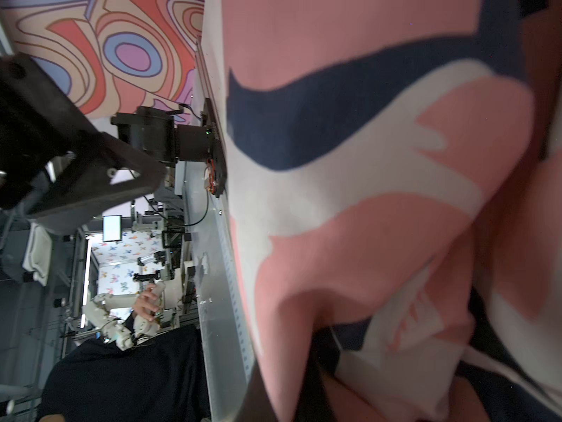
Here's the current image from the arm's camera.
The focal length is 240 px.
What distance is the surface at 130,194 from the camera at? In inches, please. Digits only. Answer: 6.6
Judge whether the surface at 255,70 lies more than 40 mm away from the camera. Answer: yes
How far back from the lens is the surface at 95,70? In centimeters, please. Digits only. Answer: 55.6
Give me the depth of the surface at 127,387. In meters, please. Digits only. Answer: 0.774
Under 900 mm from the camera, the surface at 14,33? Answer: yes
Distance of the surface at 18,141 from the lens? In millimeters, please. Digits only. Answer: 153
